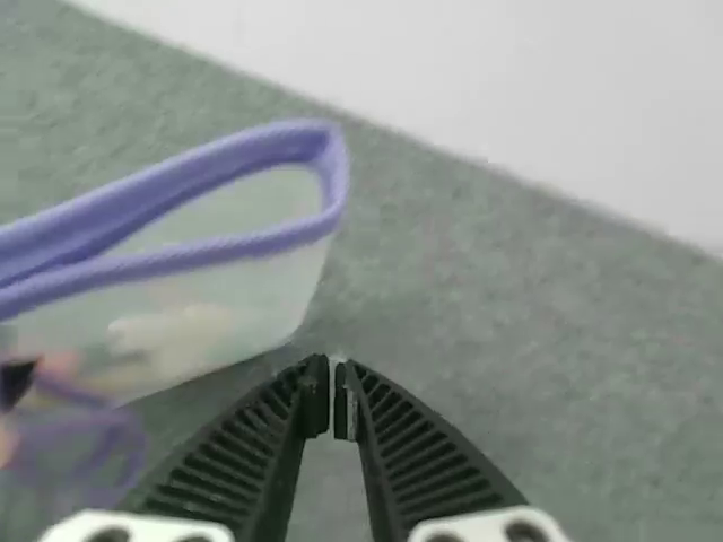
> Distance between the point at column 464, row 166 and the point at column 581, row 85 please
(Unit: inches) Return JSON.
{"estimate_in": 4.5}
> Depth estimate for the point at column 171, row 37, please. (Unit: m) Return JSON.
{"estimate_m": 0.446}
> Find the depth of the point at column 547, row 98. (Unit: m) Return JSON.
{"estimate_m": 0.431}
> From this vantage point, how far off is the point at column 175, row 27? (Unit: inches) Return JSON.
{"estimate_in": 17.6}
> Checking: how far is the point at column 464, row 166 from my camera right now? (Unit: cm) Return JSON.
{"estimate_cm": 46.5}
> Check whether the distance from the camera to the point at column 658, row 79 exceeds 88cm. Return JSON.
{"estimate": false}
